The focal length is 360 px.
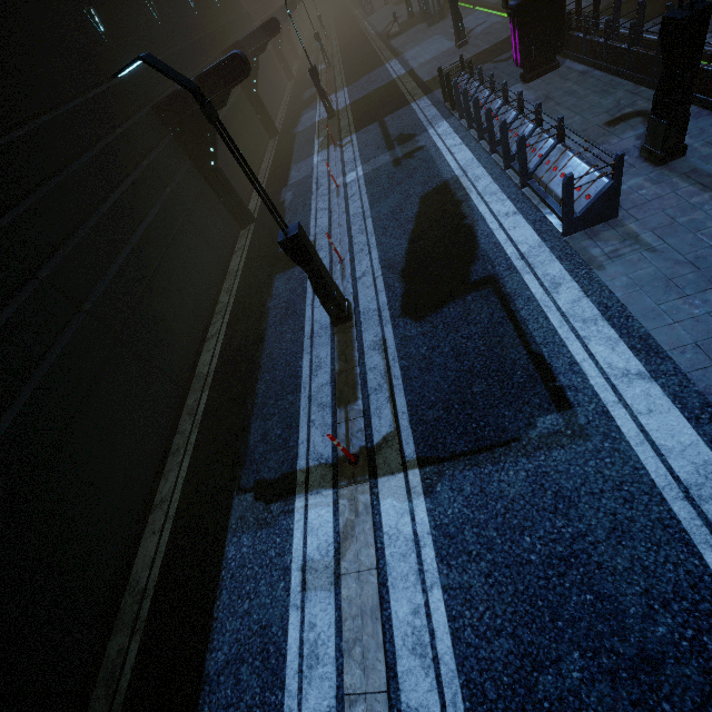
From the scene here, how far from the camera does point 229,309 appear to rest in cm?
1144

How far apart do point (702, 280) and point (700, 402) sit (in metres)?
2.23

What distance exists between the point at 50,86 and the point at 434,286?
34.8ft

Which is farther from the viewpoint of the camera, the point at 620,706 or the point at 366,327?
the point at 366,327

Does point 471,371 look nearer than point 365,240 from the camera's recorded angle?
Yes

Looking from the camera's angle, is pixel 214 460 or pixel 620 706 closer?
pixel 620 706

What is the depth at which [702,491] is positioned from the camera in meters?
4.05

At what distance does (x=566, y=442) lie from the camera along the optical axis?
495 centimetres

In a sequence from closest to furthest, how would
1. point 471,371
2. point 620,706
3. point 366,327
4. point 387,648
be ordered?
point 620,706
point 387,648
point 471,371
point 366,327

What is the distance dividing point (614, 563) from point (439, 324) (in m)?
4.59

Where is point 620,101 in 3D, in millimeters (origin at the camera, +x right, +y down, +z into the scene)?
(7033, -6767, 9477)

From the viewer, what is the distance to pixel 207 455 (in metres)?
7.76

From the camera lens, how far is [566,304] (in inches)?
249

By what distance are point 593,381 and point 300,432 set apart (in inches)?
200

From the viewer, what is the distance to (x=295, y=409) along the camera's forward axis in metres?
7.50

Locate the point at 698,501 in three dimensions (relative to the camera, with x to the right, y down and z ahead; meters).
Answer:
(3.86, 1.64, 4.02)

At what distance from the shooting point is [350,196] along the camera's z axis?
12938mm

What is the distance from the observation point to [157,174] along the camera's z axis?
445 inches

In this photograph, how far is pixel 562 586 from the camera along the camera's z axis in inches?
159

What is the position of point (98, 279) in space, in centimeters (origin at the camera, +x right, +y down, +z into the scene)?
(-597, -177, 826)

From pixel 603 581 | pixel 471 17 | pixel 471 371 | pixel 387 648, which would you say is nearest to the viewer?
pixel 603 581

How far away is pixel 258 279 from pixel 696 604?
11792 mm

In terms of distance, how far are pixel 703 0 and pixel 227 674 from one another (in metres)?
12.6
